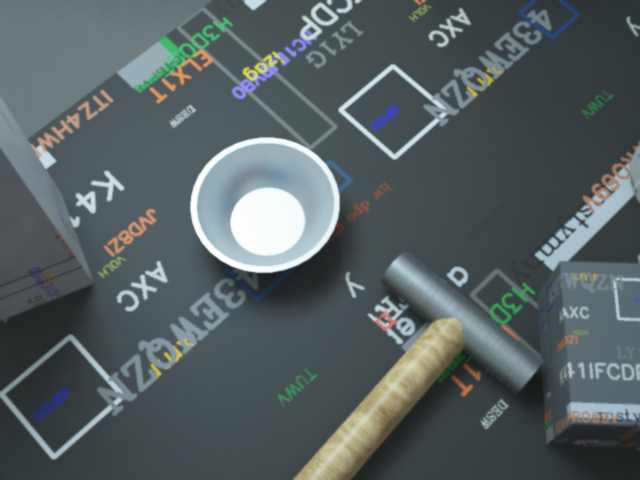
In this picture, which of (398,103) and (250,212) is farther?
(398,103)

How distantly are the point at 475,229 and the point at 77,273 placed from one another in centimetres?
26.5

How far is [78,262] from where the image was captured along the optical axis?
1.786 feet

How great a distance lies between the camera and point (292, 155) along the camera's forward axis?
590mm

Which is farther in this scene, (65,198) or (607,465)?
(65,198)

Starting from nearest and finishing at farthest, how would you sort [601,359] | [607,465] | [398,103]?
[601,359], [607,465], [398,103]

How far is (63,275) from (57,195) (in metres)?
0.058

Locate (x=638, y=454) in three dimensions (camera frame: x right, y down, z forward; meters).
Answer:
(0.195, 0.131, 0.535)

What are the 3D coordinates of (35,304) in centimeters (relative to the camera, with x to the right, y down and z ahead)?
(-18.6, 4.2, 57.0)

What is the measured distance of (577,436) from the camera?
51.2 centimetres

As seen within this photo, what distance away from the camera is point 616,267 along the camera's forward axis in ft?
1.698

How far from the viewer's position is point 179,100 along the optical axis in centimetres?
63.6

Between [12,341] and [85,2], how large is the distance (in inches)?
48.55

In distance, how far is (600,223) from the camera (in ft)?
1.956

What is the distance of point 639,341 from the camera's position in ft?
1.638

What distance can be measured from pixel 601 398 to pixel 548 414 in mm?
54

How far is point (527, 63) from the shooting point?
2.126ft

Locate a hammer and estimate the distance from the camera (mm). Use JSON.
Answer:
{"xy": [421, 366], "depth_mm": 531}
